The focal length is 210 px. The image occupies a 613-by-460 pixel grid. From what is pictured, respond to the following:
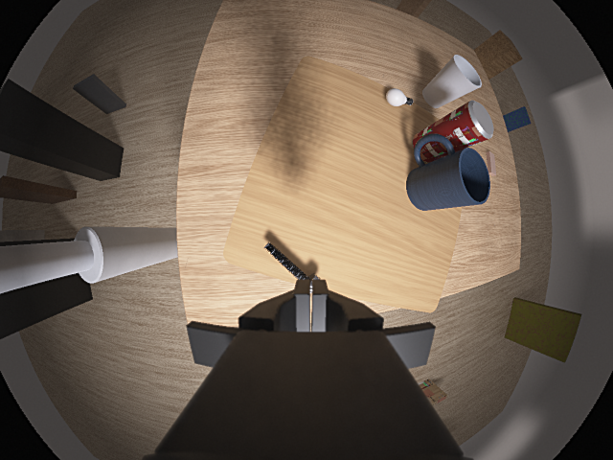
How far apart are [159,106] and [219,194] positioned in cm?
147.3

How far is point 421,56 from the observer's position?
12.06 inches

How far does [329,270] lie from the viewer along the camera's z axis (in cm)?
27.2

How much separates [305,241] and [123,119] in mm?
1778

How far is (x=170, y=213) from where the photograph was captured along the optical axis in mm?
1081

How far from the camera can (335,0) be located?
0.28 m

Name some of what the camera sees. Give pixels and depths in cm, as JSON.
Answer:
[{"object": "bulb", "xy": [397, 98], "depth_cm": 26.1}, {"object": "can", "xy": [458, 130], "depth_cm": 19.3}, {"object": "mug", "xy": [446, 179], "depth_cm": 20.4}, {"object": "bolt", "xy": [289, 264], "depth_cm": 24.5}, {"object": "block", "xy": [490, 163], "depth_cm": 31.8}, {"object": "cup", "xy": [451, 82], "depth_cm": 22.2}]

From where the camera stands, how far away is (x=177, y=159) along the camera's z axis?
108.2 cm

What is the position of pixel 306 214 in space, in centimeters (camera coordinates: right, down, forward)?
(-0.1, -2.0, 26.7)

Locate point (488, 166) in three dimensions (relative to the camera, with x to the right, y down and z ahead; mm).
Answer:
(403, -141, 327)

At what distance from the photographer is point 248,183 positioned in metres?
0.26

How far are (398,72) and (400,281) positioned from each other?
0.38 m

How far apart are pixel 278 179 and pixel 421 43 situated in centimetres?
50.4

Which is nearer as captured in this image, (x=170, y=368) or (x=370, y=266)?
(x=370, y=266)

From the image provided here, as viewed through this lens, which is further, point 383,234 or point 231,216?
point 383,234

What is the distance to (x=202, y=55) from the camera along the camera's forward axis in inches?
9.41

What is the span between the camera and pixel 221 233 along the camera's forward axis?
251mm

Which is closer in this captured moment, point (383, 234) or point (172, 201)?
point (383, 234)
